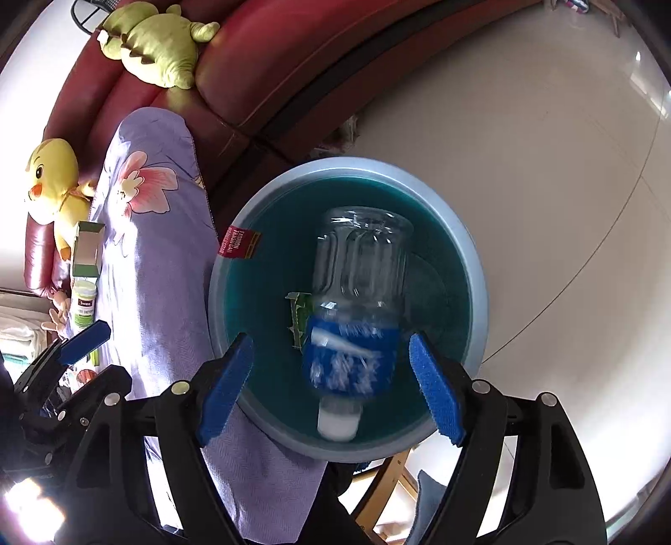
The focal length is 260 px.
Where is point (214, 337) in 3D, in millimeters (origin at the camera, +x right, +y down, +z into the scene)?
(-107, 61, 212)

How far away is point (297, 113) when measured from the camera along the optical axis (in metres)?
0.47

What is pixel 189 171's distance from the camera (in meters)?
0.33

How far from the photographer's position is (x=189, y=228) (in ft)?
0.84

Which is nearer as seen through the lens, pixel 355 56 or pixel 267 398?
pixel 267 398

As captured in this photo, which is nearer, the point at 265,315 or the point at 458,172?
the point at 265,315

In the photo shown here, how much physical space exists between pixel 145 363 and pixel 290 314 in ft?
0.60

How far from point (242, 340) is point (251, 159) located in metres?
0.51

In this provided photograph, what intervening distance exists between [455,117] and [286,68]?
46.2 centimetres

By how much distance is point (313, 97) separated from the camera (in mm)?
449

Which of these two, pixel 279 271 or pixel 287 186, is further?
pixel 279 271

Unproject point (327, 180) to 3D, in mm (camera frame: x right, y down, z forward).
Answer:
(-3, -72, 196)

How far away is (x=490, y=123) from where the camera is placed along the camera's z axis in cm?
50.1

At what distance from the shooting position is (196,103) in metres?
0.39

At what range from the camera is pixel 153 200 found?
23.2 centimetres

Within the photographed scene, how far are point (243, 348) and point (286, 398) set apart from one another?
6.14 inches

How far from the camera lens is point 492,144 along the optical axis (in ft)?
1.64

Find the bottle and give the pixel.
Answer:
(357,319)
